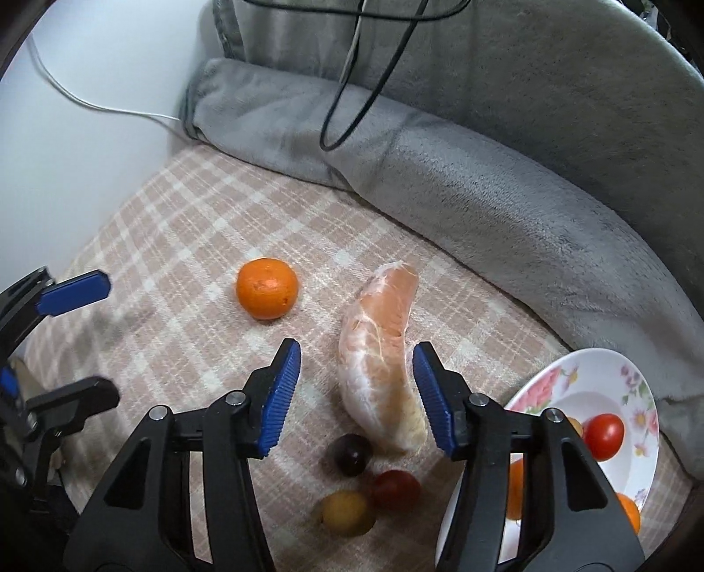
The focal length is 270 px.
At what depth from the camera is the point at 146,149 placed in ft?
0.774

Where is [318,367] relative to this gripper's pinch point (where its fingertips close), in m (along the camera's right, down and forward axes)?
(-0.021, 0.013, 0.015)

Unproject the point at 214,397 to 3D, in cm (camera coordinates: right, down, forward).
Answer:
(-8.2, 7.0, 13.4)

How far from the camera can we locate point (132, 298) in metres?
0.162

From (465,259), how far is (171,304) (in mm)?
206

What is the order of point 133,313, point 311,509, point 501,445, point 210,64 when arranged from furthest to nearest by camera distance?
point 210,64 → point 133,313 → point 311,509 → point 501,445

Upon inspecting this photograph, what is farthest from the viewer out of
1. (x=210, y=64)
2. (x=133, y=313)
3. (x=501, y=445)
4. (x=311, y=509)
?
(x=210, y=64)

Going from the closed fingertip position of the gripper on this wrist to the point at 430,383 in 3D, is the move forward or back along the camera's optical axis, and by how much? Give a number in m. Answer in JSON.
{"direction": "back", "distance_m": 0.040}

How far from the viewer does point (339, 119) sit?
0.172 metres

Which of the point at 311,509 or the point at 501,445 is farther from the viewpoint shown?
the point at 311,509

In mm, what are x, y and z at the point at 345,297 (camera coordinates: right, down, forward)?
(-5, 12, 164)

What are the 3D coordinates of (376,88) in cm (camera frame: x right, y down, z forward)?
(1.1, -9.4, 11.1)

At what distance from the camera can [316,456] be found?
12.0 cm

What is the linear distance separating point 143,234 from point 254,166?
127 mm

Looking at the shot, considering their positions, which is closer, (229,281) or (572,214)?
(572,214)

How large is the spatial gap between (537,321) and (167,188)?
353 millimetres

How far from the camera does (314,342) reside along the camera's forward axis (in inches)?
5.96

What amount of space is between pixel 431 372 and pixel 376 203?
0.129 m

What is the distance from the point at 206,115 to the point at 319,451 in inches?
12.66

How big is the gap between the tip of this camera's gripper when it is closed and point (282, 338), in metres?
0.049

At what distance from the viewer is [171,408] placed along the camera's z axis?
0.127 m

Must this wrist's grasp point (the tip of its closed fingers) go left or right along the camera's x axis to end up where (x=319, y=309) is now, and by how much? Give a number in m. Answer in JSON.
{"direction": "left", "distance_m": 0.021}

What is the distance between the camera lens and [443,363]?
0.143 metres

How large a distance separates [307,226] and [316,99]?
4.23 inches

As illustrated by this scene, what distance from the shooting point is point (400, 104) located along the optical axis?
0.513 feet

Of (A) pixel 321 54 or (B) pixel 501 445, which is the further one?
(A) pixel 321 54

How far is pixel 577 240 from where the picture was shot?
0.111m
